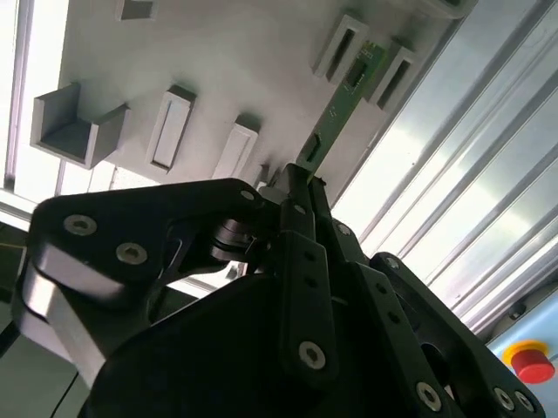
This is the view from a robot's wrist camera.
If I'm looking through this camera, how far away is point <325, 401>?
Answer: 6.5 centimeters
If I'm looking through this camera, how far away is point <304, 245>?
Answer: 9.9 centimeters
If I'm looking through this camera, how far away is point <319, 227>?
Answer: 13.3 centimeters
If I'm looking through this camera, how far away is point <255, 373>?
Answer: 6.5 centimeters
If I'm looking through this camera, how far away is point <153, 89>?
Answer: 22.5 centimeters
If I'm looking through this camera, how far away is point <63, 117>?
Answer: 22.2 centimeters
